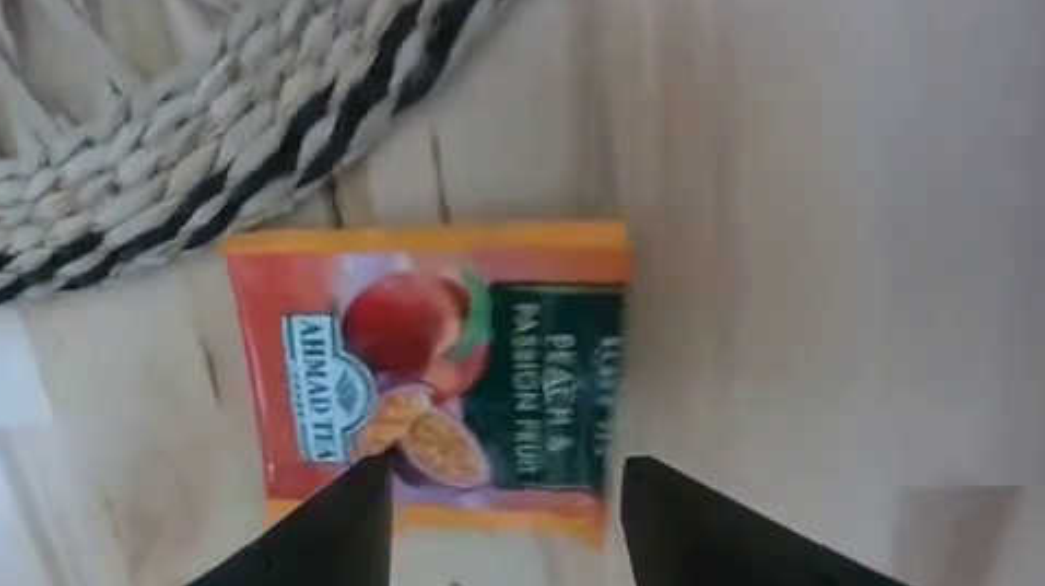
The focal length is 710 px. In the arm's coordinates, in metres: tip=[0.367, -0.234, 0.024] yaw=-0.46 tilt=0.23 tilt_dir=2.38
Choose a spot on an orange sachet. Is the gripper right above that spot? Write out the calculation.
Orange sachet: at (438, 377)
Spot straight below the gripper: (520, 433)
Gap right in the image ~ -0.015 m
Gap up in the image ~ 0.009 m
Image right, in the arm's axes = (cos(yaw), sin(yaw)) = (cos(-0.46), sin(-0.46)) = (0.896, -0.444)
Image up, in the arm's axes = (-sin(yaw), cos(yaw)) = (0.444, 0.896)
Move = gap right * image right + gap up * image up = -0.015 * (0.896, -0.444) + 0.009 * (0.444, 0.896) = (-0.009, 0.015) m
Target = tip + move = (0.367, -0.234) + (-0.009, 0.015) = (0.358, -0.219) m
Distance to move = sqrt((-0.009)**2 + 0.015**2) = 0.017 m
Lined up (within 0.02 m)? 0.017 < 0.02, so yes
